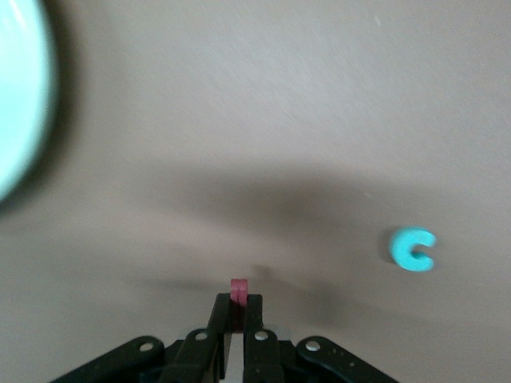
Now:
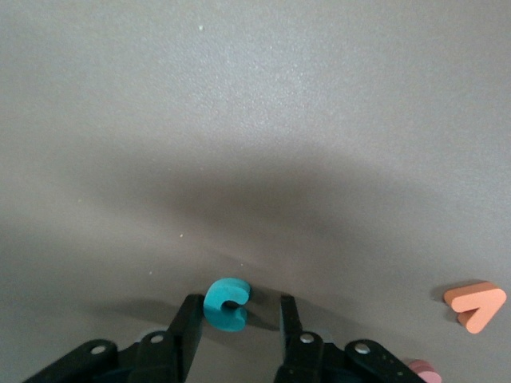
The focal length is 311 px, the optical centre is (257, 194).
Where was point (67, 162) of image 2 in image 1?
[269, 144]
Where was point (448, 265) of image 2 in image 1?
out of view
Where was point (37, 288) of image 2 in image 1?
[246, 253]
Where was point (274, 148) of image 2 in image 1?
[445, 108]
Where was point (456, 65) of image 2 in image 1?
out of view
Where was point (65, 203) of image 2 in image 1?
[268, 178]
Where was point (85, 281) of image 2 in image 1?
[285, 243]
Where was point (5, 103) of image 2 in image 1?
[220, 104]
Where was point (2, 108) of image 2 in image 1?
[218, 108]
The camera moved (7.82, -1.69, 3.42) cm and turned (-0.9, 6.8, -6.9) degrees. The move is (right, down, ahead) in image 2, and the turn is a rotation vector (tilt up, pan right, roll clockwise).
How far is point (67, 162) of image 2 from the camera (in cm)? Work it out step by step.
Same point in image 1: (269, 144)
Lens distortion: small
With the camera's turn undone = (269, 144) rotated by (0.9, -6.8, 6.9) degrees = (238, 138)
Shift in x = 238 - 67 = 171 px
Pixels from centre = 238 - 257 = -19 px
Depth = (focal length * move right - pixels from centre * move ahead) / shift = (311 * 7.82 - (-19) * 3.42) / 171 = (2432.02 - (-64.98)) / 171 = 2497 / 171 = 14.6 cm
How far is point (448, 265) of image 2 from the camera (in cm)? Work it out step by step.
Same point in image 1: out of view, so can't triangulate
Estimated depth ≈ 15.2 cm
